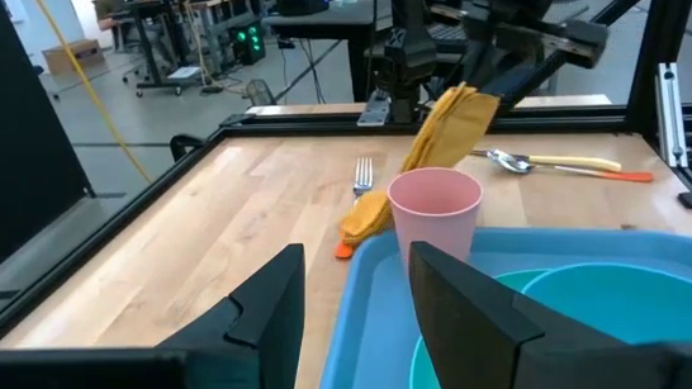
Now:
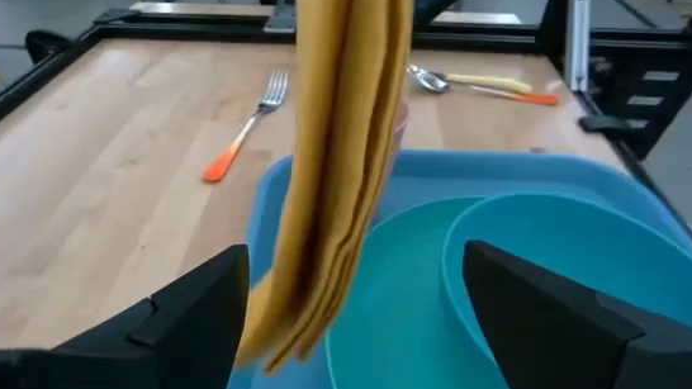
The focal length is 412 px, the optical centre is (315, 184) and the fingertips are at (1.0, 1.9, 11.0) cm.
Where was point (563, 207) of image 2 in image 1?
[637, 277]
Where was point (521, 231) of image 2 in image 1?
[595, 300]
